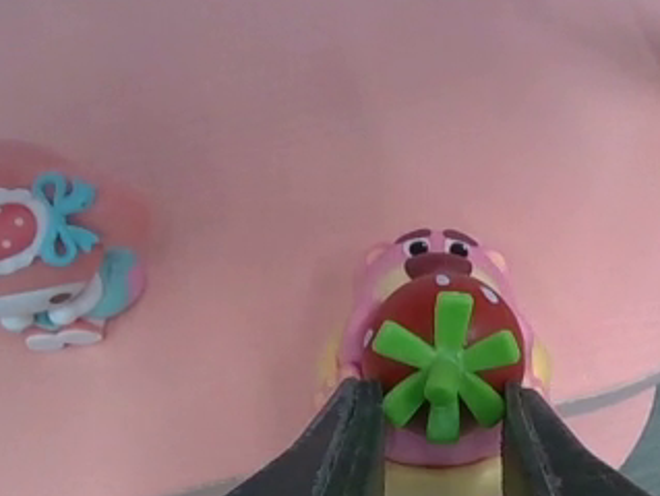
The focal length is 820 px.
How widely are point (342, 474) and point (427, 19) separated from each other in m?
0.195

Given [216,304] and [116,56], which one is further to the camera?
[116,56]

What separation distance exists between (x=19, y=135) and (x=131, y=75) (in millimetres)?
37

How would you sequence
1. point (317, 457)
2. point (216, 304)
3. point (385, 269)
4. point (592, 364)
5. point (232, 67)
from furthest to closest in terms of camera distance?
point (232, 67) → point (216, 304) → point (592, 364) → point (385, 269) → point (317, 457)

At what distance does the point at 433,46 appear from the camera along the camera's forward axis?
0.842 feet

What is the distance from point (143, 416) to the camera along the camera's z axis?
0.207 m

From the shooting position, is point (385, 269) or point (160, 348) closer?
point (385, 269)

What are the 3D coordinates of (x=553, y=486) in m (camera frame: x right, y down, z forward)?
(0.025, 0.027, 0.089)

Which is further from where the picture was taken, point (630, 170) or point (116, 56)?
point (116, 56)

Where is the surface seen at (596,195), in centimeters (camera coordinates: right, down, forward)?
(7.5, -1.5, 22.3)

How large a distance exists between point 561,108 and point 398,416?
13.7 centimetres

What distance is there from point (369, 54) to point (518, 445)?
0.173 meters

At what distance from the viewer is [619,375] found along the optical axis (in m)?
0.196

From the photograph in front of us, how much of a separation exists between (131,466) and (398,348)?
0.305ft

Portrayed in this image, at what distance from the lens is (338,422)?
0.119 m

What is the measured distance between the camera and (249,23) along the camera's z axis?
0.269m

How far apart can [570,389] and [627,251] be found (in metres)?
0.044

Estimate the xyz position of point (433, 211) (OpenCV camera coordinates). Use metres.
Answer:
(0.029, -0.010, 0.227)

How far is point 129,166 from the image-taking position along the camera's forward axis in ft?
0.802

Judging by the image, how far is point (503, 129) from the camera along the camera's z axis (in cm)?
23.8

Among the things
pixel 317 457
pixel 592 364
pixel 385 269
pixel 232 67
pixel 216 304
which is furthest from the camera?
pixel 232 67

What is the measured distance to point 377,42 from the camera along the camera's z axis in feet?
0.853

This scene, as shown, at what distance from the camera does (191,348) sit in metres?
0.214
